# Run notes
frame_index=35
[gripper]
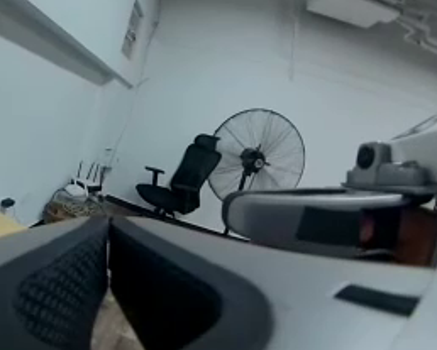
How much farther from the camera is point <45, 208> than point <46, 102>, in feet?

1.7 feet.

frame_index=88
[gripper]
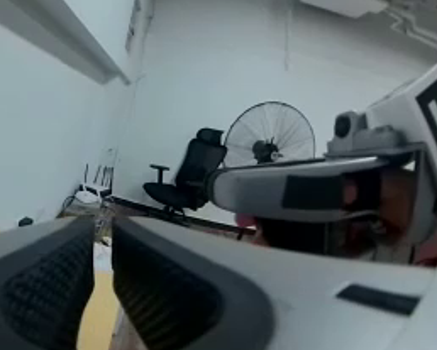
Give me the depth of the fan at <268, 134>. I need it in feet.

7.4 feet.

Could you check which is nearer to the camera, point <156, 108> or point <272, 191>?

Point <272, 191>.

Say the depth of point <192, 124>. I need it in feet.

10.3 feet.

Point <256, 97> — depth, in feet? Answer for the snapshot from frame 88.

10.8 feet.

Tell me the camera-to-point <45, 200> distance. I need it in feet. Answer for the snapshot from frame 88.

4.7 feet.

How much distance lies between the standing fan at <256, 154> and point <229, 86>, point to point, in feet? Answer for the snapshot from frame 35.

4.4 feet.

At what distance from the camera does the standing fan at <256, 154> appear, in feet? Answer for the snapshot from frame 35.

7.2 feet.

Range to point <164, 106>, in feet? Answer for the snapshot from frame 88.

9.9 feet.

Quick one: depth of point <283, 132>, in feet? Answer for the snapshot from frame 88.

7.4 feet.

